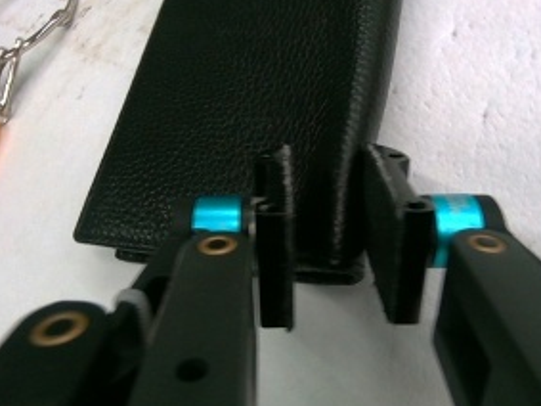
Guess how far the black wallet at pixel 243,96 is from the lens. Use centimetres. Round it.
13 centimetres
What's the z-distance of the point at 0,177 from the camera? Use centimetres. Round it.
19 centimetres
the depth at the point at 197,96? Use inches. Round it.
5 inches
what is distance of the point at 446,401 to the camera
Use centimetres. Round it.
9 centimetres
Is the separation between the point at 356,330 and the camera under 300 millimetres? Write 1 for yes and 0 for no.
1
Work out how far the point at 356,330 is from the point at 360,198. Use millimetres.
35 millimetres
